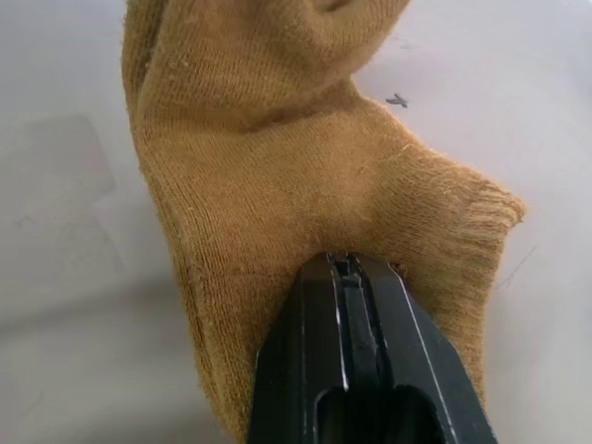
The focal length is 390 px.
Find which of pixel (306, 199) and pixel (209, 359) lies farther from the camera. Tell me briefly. The farther one is pixel (306, 199).
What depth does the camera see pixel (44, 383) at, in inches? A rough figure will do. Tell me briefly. The camera is 3 inches from pixel (44, 383).
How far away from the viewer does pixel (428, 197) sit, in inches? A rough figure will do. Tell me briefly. That's 4 inches.
